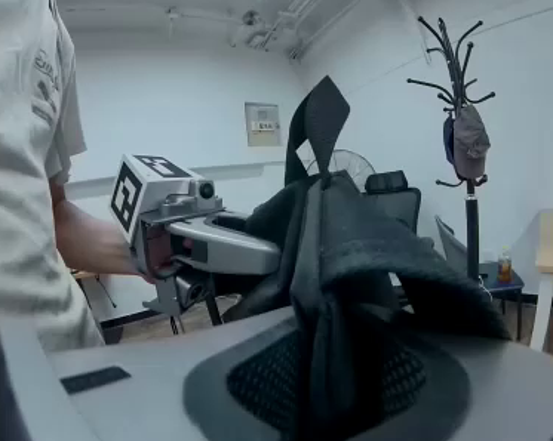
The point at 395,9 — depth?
1.39m
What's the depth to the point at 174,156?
2.27m
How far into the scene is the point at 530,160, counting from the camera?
0.85m
